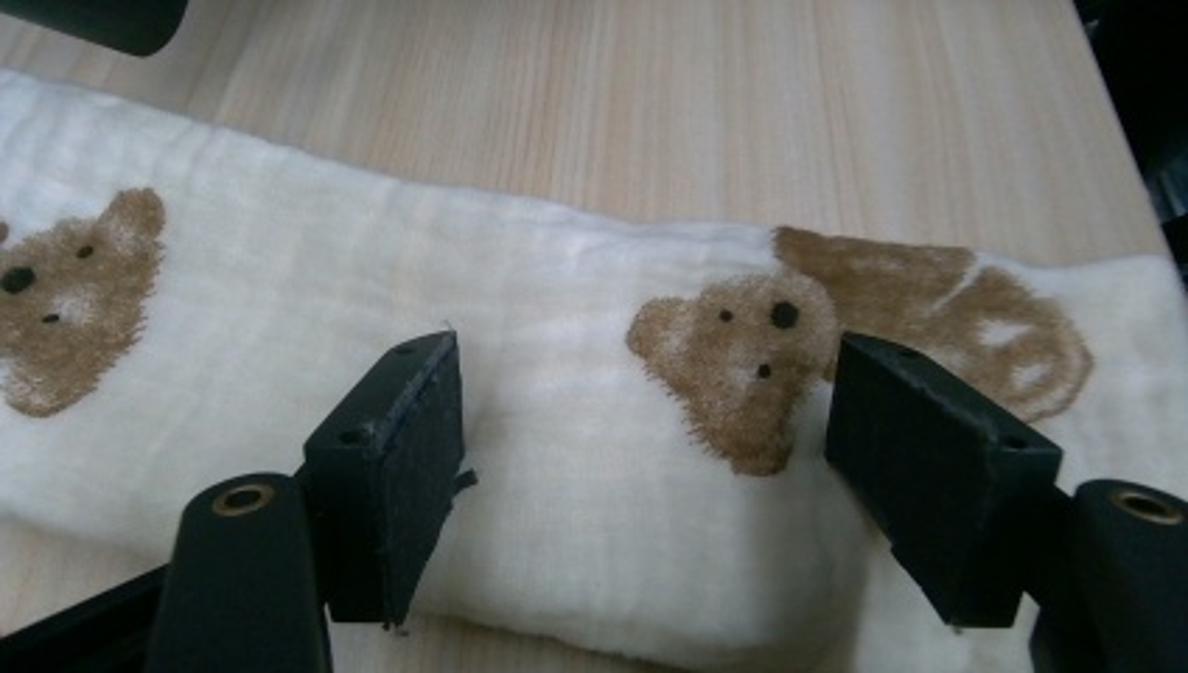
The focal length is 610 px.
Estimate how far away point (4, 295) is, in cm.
11.6
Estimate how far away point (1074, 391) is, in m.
0.12
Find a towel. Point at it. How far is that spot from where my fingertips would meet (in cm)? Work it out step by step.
Where the fingertips would meet: at (646, 377), depth ≈ 11.4 cm
Towel: at (225, 264), depth ≈ 12.2 cm
Forward = object depth − fingertip depth = 12.2 − 11.4 = 0.8 cm
Right of the fingertips ≈ -8.4 cm
Down from the fingertips ≈ -2.2 cm
Straight-line distance = √(forward² + right² + down²) = √(0.8² + (-8.4)² + (-2.2)²) = 8.7 cm
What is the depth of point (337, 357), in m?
0.12
